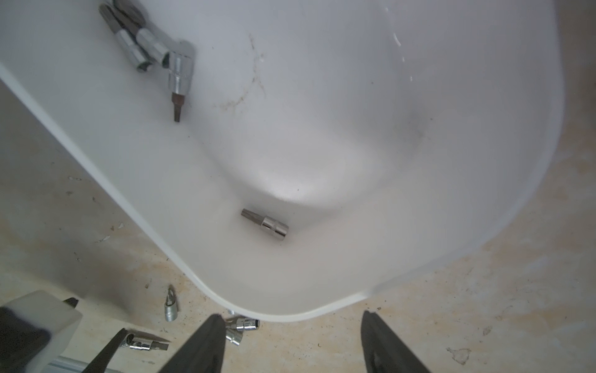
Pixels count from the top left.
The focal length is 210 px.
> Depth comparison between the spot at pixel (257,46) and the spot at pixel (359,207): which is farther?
spot at pixel (359,207)
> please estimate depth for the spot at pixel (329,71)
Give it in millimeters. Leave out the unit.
126
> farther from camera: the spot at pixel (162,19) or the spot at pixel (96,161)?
spot at pixel (162,19)
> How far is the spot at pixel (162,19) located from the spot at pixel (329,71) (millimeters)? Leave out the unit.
103
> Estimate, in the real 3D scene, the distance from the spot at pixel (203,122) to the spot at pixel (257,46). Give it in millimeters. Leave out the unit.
57
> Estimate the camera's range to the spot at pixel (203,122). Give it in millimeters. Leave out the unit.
143
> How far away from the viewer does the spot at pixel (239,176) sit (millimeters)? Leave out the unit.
155
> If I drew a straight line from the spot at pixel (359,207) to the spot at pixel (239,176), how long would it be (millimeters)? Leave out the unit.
92
